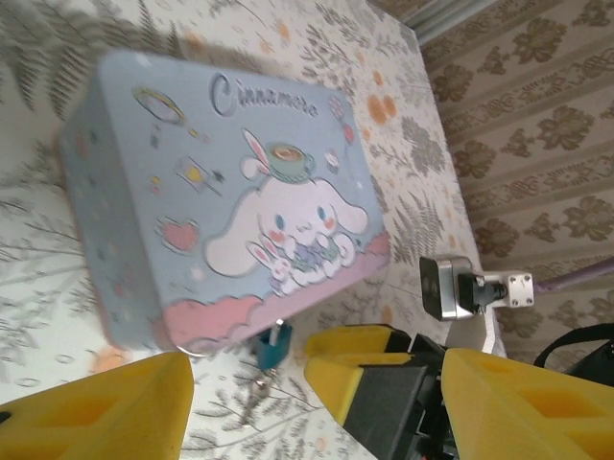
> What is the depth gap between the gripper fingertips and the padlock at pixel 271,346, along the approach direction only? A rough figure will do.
~11cm
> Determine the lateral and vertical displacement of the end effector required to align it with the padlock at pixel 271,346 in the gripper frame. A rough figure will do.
left: 3cm, then down: 10cm
